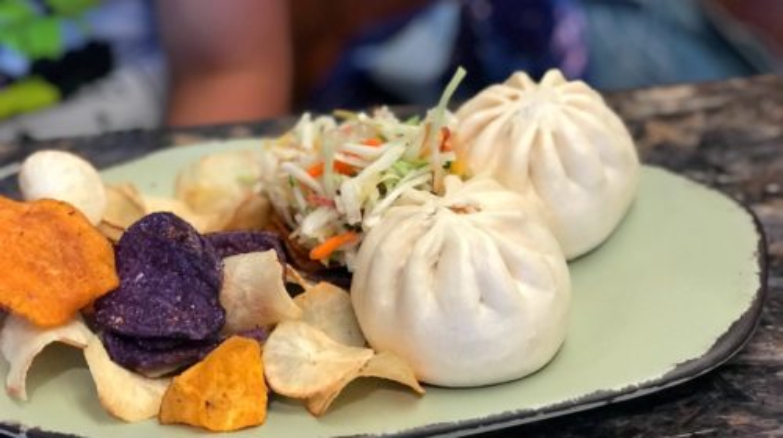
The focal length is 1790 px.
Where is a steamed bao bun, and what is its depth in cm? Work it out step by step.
Location: (462, 285)
Endpoints: (360, 247), (566, 323)
Size in pixels = √((566 - 360)² + (323 - 247)²) = 220 px
True size ≈ 7.7 cm
Distance = focal length · true size / size in pixels = 1790 · 7.7 / 220 = 62.6 cm
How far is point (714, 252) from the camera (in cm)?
70.9
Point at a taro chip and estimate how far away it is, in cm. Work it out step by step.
Location: (165, 283)
Endpoints: (155, 337), (176, 216)
Size in pixels = √((176 - 155)² + (337 - 216)²) = 123 px
True size ≈ 4.4 cm
Distance = focal length · true size / size in pixels = 1790 · 4.4 / 123 = 64.0 cm
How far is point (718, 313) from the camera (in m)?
0.661
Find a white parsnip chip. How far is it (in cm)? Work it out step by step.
Location: (370, 369)
Endpoints: (306, 402), (409, 366)
Size in pixels = √((409 - 306)² + (402 - 366)²) = 109 px
True size ≈ 3.8 cm
Distance = focal length · true size / size in pixels = 1790 · 3.8 / 109 = 62.4 cm
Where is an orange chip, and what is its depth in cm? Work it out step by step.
Location: (220, 390)
Endpoints: (163, 423), (262, 365)
Size in pixels = √((262 - 163)² + (423 - 365)²) = 115 px
True size ≈ 3.9 cm
Distance = focal length · true size / size in pixels = 1790 · 3.9 / 115 = 60.7 cm
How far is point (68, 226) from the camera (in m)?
0.650
